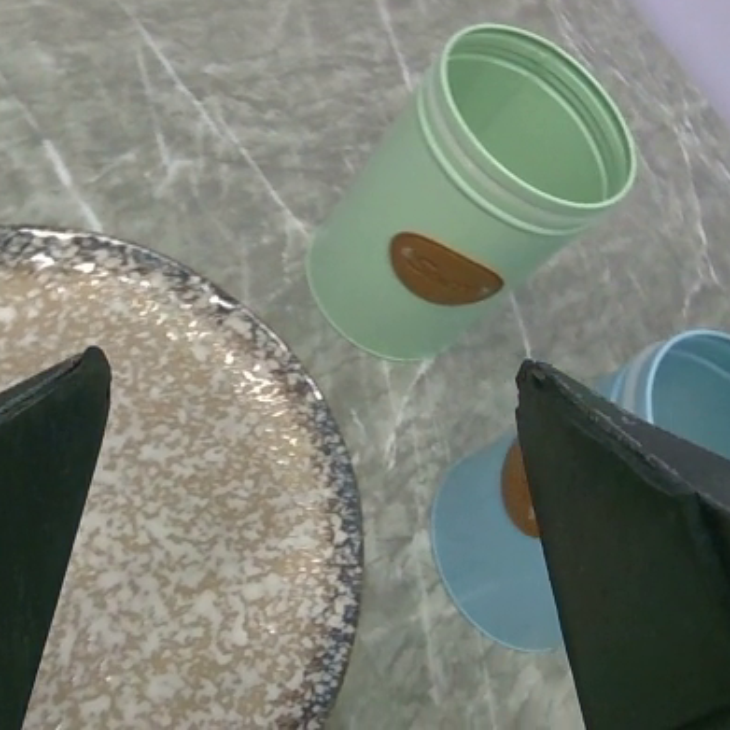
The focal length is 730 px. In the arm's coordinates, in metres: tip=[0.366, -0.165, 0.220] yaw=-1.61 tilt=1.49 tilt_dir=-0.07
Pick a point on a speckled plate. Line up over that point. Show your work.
Speckled plate: pixel (206, 613)
Going straight down, the gripper lands at: (137, 579)
Error right in the image ≈ 0.030 m
Error up in the image ≈ -0.010 m
Image right, in the arm's axes = (cos(yaw), sin(yaw)) = (cos(-1.61), sin(-1.61)) = (-0.039, -0.999)
Image up, in the arm's axes = (-sin(yaw), cos(yaw)) = (0.999, -0.039)
Move = error right × image right + error up × image up = 0.030 × (-0.039, -0.999) + (-0.010) × (0.999, -0.039) = (-0.011, -0.030) m
New position = tip + move = (0.366, -0.165) + (-0.011, -0.030) = (0.355, -0.195) m
Distance to move = √((-0.011)² + (-0.030)²) = 0.032 m
Lined up before the move (within 0.02 m)? 0.032 ≥ 0.02, so no
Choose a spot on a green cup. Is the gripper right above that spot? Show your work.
Green cup: pixel (559, 155)
Going straight down, the gripper lands at: (137, 579)
Error right in the image ≈ 0.164 m
Error up in the image ≈ 0.207 m
Image right, in the arm's axes = (cos(yaw), sin(yaw)) = (cos(-1.61), sin(-1.61)) = (-0.039, -0.999)
Image up, in the arm's axes = (-sin(yaw), cos(yaw)) = (0.999, -0.039)
Move = error right × image right + error up × image up = 0.164 × (-0.039, -0.999) + 0.207 × (0.999, -0.039) = (0.200, -0.172) m
New position = tip + move = (0.366, -0.165) + (0.200, -0.172) = (0.566, -0.337) m
Distance to move = √(0.200² + (-0.172)²) = 0.264 m
Lined up (within 0.02 m)? 0.264 ≥ 0.02, so no
